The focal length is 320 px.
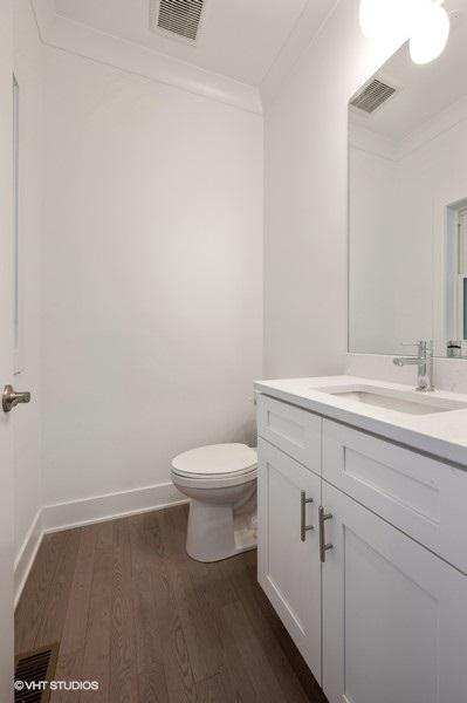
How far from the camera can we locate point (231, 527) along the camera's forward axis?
148cm

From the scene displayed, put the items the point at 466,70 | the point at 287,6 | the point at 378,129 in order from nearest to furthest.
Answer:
the point at 466,70 → the point at 378,129 → the point at 287,6

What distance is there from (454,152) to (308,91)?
1012mm

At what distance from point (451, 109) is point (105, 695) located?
2055 millimetres

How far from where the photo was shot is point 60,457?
1.67 m

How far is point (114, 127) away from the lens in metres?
1.74

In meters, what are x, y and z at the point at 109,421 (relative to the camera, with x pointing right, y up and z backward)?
(-0.70, -0.39, -1.78)

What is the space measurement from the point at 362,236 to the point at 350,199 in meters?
0.18

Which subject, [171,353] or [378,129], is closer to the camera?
[378,129]

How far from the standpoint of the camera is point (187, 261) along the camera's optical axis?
194 cm

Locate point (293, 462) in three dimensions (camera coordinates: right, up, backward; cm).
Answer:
(18, -33, -95)

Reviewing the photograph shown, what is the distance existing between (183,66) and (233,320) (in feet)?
4.93

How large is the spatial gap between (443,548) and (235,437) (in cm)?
164

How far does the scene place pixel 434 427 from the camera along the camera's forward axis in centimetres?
58

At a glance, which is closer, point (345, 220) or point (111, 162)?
point (345, 220)

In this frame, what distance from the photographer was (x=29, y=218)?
1434 mm

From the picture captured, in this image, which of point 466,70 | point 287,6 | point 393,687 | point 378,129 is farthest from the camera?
point 287,6

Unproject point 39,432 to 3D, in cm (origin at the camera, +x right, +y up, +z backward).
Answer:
(-98, -41, -160)

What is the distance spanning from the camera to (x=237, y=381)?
2.10m

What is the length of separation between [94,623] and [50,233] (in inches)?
66.9

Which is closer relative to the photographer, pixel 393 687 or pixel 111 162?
pixel 393 687

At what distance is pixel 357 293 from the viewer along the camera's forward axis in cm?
140

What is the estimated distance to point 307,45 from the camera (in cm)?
163
